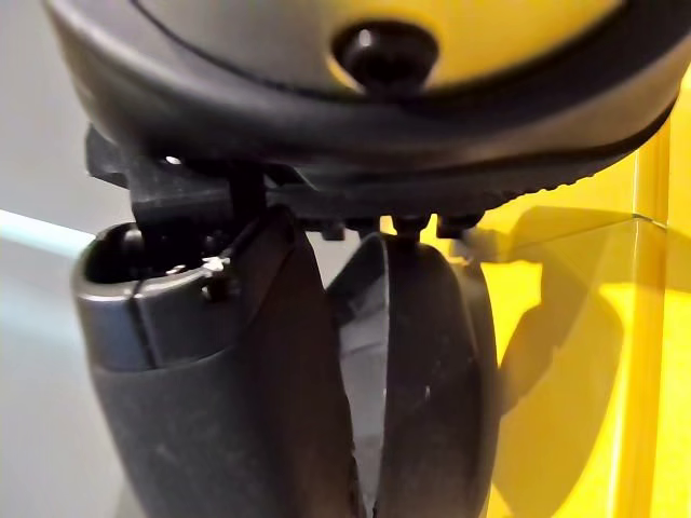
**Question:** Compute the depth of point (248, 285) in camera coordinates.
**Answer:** 5.8 centimeters

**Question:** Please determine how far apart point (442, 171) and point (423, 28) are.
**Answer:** 2.7 centimeters

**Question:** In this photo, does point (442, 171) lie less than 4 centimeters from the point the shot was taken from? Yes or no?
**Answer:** no

